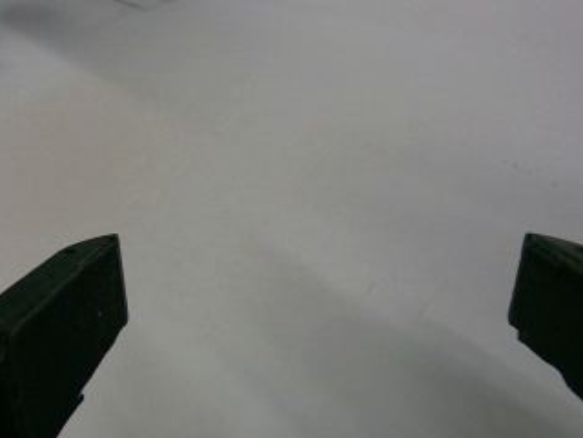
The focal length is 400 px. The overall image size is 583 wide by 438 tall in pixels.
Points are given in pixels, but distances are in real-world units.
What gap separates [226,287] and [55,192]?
0.393 feet

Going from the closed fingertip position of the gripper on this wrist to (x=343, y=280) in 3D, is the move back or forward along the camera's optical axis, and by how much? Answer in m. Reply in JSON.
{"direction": "forward", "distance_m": 0.032}

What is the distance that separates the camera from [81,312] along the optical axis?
0.072 meters

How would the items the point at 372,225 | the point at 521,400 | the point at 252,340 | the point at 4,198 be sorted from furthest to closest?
1. the point at 4,198
2. the point at 372,225
3. the point at 252,340
4. the point at 521,400

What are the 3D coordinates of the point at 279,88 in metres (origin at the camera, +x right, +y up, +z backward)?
(-0.007, 0.073, -0.222)

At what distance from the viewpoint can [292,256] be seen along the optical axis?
0.506ft

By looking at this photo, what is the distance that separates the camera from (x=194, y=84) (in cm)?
24.1

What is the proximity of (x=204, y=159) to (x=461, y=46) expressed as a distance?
0.150m

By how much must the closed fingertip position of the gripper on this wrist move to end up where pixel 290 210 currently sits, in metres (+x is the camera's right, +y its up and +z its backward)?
(-0.006, 0.010, -0.056)

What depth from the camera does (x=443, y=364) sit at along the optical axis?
122 millimetres

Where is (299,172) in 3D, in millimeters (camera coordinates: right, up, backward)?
(4, 21, -181)

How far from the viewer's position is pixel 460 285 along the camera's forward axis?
136 mm

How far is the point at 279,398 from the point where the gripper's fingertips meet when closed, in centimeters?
5.1

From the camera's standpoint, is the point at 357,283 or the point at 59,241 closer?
the point at 357,283

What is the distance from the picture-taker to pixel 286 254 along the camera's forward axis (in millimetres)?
156

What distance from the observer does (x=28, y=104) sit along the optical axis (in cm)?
26.6

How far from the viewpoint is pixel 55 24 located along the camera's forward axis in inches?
13.57

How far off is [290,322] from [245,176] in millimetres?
77

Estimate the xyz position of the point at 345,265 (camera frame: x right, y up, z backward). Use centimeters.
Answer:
(2.0, -1.7, -14.8)

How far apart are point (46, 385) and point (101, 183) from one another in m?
0.158

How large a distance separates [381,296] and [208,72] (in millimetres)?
182

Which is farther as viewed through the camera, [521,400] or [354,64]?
[354,64]

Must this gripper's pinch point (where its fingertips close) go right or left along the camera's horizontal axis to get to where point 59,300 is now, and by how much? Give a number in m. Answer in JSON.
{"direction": "left", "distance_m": 0.045}

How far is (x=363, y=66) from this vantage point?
220mm

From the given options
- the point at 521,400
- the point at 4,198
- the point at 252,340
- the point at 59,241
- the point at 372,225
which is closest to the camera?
the point at 521,400

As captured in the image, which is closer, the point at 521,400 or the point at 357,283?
the point at 521,400

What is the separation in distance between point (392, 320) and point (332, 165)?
76 mm
